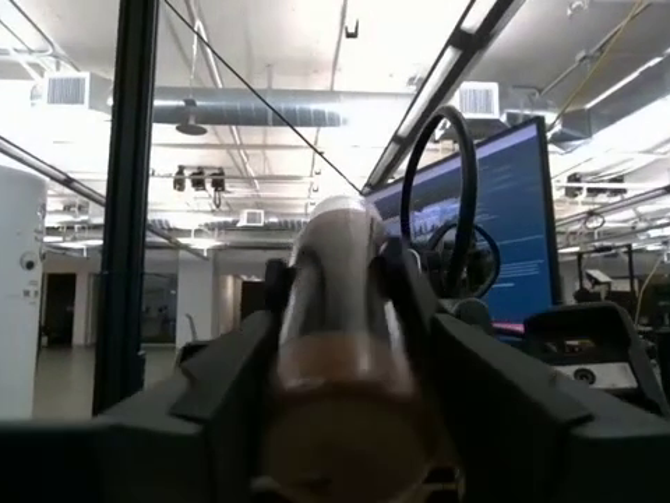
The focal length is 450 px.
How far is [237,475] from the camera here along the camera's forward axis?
7.5 cm

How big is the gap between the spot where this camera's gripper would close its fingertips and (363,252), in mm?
20

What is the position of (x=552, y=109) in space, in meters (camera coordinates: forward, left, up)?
(3.777, -1.759, 1.151)

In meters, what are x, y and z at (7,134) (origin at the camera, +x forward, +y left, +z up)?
(2.954, 2.232, 0.795)

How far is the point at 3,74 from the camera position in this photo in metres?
3.090

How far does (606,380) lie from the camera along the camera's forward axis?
0.158 metres

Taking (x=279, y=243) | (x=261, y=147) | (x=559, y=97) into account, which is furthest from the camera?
(x=279, y=243)

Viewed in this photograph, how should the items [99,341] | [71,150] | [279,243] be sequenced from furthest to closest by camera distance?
[279,243] > [71,150] > [99,341]

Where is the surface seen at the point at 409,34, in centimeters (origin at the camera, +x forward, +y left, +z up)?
(305.1, -49.4, 144.6)

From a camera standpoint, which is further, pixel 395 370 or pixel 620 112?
pixel 620 112

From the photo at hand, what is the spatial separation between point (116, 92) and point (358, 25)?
2837 millimetres

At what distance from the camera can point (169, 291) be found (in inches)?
194.70

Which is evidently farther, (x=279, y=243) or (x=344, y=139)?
(x=279, y=243)

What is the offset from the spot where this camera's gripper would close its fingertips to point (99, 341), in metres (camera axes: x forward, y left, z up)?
(0.340, 0.245, -0.073)

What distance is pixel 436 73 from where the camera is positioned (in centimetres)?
226.6

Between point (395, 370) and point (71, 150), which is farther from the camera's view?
point (71, 150)

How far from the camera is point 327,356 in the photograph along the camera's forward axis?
8.2cm

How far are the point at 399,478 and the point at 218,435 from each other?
39 mm

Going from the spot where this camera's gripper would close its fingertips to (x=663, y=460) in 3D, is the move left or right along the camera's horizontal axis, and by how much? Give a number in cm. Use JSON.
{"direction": "right", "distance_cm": 2.8}

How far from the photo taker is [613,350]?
163 mm

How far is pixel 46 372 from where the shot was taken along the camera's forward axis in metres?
4.667

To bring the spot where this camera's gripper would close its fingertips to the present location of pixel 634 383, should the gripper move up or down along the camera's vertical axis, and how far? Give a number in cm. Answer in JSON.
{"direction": "down", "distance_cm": 2.4}

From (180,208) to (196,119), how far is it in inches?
89.48

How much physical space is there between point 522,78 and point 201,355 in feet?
13.469

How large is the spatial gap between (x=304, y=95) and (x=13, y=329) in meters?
2.786

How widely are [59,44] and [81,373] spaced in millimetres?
3403

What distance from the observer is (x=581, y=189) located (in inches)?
201.49
